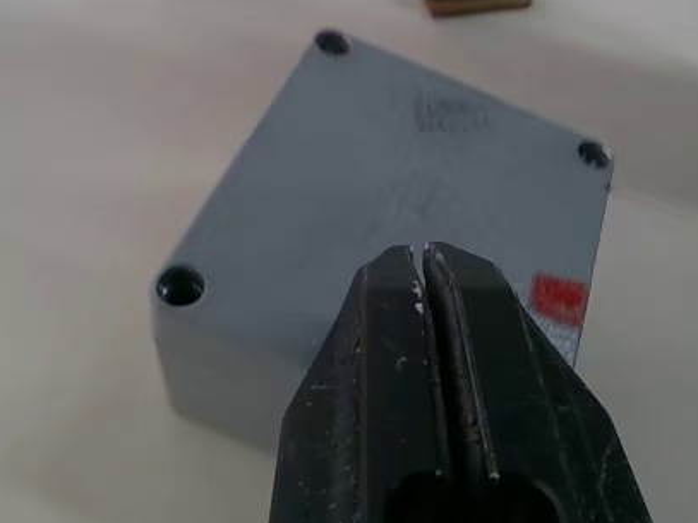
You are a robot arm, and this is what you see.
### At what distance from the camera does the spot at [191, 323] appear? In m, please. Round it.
About 0.10 m.

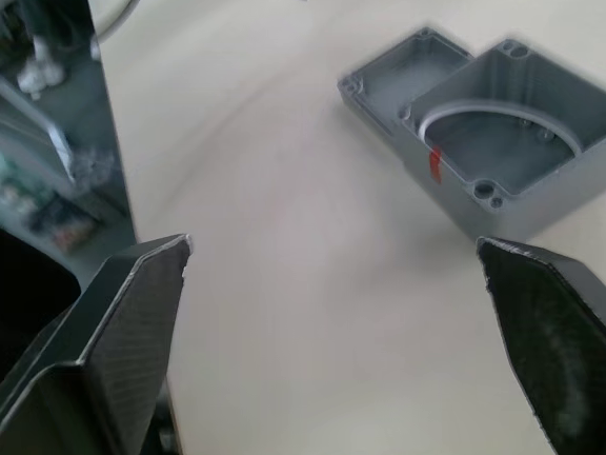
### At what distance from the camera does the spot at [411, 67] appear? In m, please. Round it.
About 0.28 m.

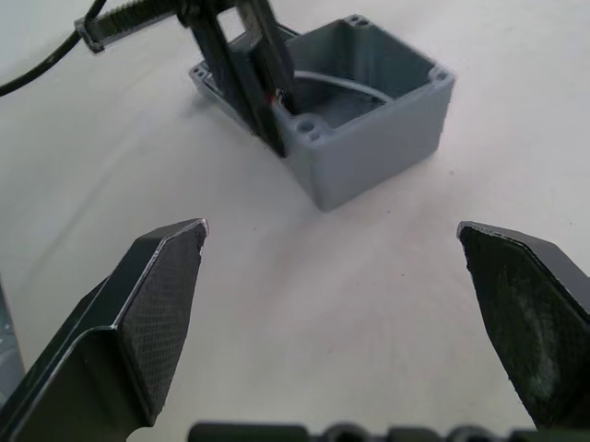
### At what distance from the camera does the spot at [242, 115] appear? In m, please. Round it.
About 0.17 m.

